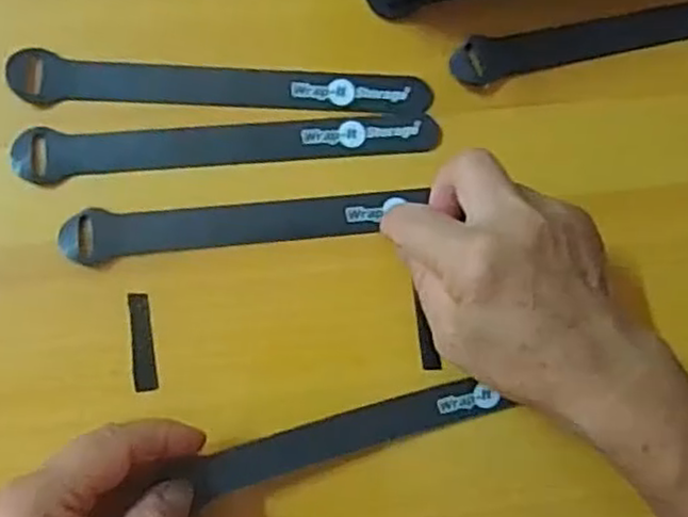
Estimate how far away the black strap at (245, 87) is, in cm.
36.2
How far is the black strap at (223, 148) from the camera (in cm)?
36.0
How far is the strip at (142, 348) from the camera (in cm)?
34.3
